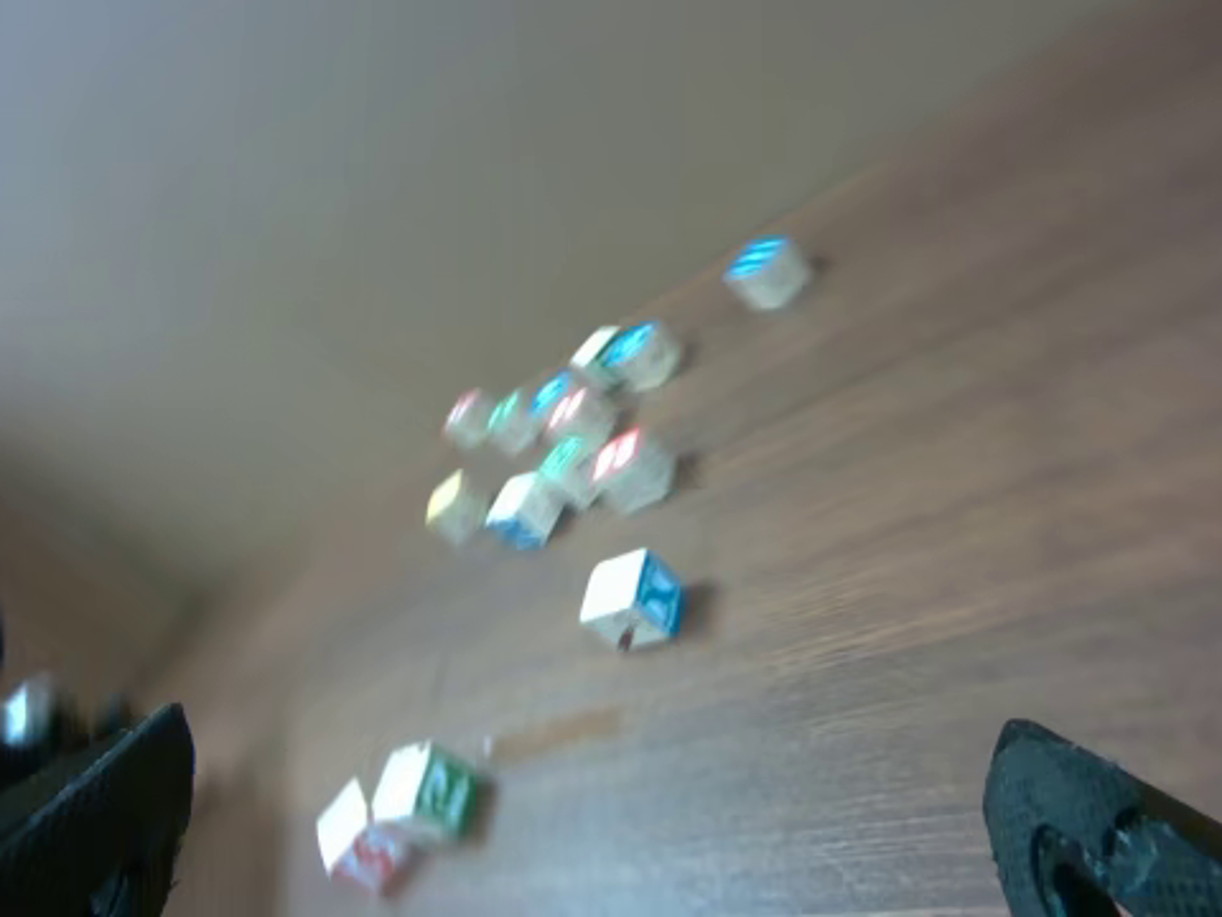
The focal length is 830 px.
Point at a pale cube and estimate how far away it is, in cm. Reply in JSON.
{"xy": [635, 589], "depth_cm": 34.9}
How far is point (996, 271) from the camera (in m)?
0.37
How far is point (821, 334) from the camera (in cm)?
43.8
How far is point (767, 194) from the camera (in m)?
0.59
